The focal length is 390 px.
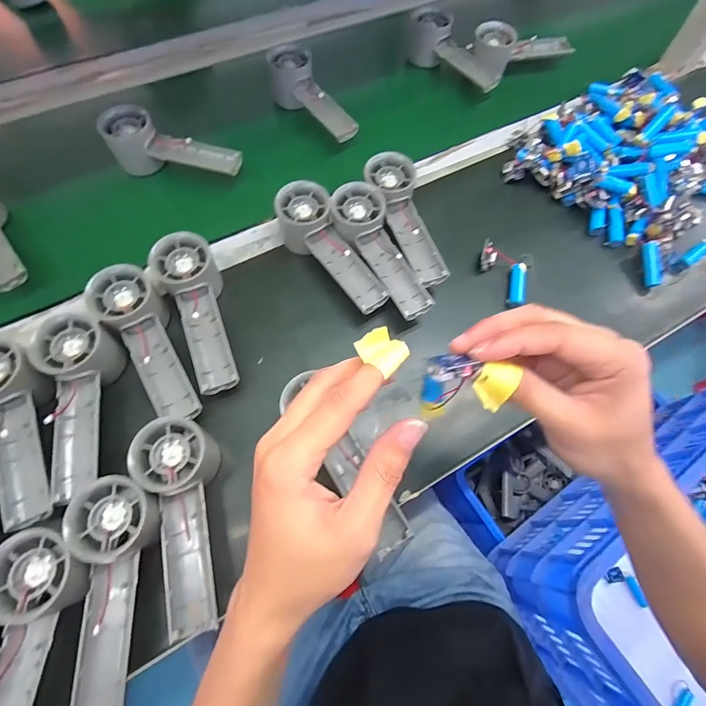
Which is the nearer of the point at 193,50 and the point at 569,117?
the point at 569,117

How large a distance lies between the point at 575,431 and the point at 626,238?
1.199 feet

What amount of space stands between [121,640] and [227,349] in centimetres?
23.5

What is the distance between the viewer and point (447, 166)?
502 millimetres

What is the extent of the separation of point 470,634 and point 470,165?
54.4cm

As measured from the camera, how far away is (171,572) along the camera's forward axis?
302 millimetres

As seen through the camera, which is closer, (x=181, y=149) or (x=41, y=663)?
(x=41, y=663)

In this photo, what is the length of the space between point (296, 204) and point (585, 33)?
85.9 centimetres

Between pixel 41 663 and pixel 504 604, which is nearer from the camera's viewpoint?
pixel 41 663

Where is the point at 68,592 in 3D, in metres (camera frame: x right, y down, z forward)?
(-0.207, 0.174, 0.286)

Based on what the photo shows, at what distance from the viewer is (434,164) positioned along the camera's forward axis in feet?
1.65

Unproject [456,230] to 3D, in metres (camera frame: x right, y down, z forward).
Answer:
(0.131, -0.154, 0.496)

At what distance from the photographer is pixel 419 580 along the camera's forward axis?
49.9cm

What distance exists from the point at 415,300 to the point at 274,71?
0.37 meters

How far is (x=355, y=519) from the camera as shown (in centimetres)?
18.6

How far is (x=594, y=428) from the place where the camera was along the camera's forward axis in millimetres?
208

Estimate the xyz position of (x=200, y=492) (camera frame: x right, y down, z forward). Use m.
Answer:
(-0.124, 0.114, 0.321)

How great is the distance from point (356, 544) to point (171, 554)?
200 mm

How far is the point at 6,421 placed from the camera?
12.99 inches

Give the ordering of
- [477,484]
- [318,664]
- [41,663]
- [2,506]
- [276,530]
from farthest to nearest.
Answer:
[477,484] > [318,664] > [2,506] > [41,663] > [276,530]

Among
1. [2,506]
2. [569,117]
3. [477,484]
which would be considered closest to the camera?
[2,506]

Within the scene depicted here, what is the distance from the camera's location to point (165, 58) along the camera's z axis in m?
0.56

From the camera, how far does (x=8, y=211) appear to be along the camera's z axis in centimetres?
45.2
